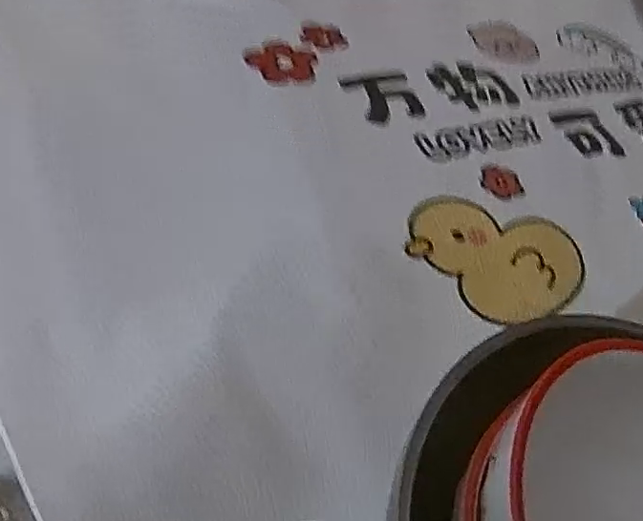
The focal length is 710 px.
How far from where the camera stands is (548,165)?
0.304m

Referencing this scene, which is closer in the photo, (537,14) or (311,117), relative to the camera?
(311,117)

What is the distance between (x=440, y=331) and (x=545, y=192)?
9.5 centimetres

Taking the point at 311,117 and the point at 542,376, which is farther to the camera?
the point at 311,117

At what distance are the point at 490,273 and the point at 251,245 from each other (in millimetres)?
86

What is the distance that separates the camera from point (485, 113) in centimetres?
31.6

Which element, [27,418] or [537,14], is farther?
[537,14]

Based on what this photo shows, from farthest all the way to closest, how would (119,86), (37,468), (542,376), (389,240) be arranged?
(119,86), (389,240), (37,468), (542,376)

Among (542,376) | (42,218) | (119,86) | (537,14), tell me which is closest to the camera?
(542,376)

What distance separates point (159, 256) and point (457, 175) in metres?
0.125

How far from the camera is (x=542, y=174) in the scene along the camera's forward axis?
0.298 meters

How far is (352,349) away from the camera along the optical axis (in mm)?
223

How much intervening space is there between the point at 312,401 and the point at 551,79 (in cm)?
23.0

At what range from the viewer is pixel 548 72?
0.352 m

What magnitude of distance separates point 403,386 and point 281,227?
0.233ft

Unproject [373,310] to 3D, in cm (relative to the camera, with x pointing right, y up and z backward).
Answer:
(1.7, -1.6, -23.5)

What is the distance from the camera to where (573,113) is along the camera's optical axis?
334 mm

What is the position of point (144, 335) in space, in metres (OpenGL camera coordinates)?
(-0.054, -0.022, -0.212)

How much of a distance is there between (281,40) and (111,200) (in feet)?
0.401

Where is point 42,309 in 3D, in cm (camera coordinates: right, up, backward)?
(-8.7, -1.3, -21.2)

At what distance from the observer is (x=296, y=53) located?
0.314m

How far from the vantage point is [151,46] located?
0.980 ft

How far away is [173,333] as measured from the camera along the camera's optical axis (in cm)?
21.4
